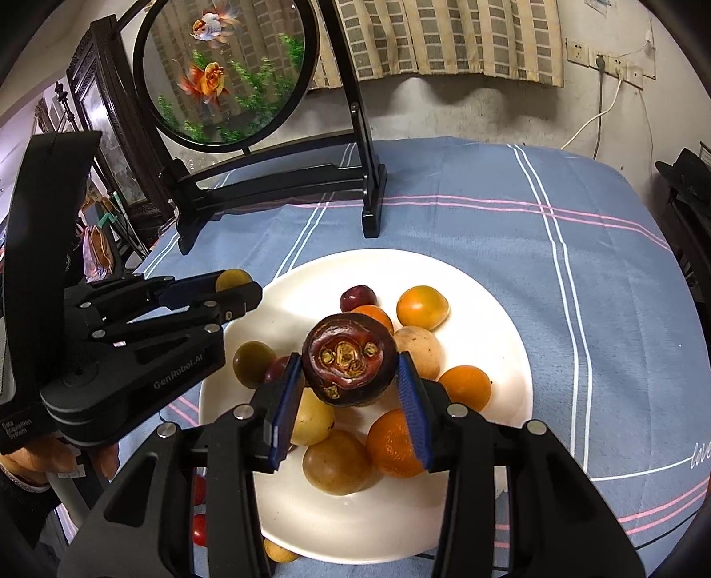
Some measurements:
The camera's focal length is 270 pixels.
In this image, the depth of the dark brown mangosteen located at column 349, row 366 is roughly 4.2 in.
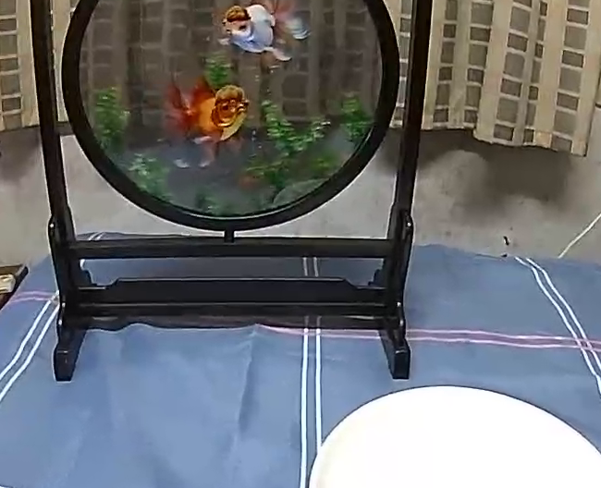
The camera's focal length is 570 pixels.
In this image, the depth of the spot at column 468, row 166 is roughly 47.3 in.
